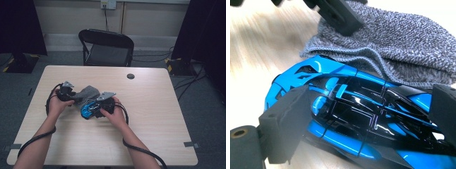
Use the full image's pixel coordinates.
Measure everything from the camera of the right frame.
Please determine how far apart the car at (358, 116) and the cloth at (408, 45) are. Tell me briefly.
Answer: Estimated: 0.072 metres.
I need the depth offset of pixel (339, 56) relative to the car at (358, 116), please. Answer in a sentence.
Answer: Pixel (339, 56) is farther by 0.032 metres.
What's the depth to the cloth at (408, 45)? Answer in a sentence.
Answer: The depth is 0.121 metres.
